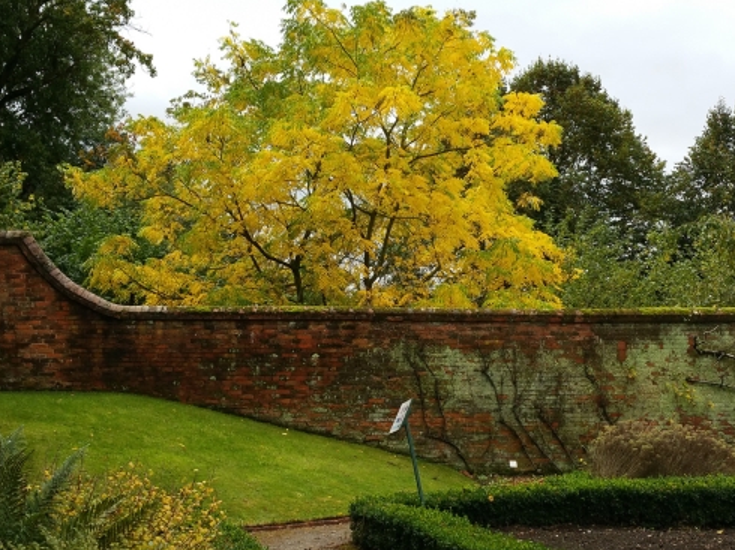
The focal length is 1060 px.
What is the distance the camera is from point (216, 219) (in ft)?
53.5

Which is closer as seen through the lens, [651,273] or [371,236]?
[371,236]

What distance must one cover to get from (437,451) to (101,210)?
37.4 ft

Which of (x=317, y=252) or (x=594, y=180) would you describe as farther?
(x=594, y=180)

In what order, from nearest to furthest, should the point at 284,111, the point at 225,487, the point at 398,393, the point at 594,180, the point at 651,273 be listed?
1. the point at 225,487
2. the point at 398,393
3. the point at 284,111
4. the point at 651,273
5. the point at 594,180

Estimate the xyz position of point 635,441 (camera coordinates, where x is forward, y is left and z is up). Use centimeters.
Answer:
(1189, -306, -190)

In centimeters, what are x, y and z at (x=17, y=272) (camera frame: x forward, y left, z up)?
(1385, 449, 3)

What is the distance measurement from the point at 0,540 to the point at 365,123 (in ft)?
35.9

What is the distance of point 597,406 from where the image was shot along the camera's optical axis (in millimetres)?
14930

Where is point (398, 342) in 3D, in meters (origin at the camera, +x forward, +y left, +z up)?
(14.63, -0.43, -0.93)

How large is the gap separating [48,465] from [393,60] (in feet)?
31.8

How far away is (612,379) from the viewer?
1497cm

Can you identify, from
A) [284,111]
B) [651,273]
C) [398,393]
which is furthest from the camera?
[651,273]

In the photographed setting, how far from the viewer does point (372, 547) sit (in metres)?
9.15

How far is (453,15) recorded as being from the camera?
16906 mm

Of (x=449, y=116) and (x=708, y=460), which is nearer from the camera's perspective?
(x=708, y=460)

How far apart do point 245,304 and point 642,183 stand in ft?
70.3

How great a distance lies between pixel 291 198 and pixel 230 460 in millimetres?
5205

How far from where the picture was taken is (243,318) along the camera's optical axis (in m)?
14.5

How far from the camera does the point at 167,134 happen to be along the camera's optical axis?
57.4 feet

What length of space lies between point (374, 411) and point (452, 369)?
125 cm

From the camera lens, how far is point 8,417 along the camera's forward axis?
1199 cm

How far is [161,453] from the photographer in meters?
11.7
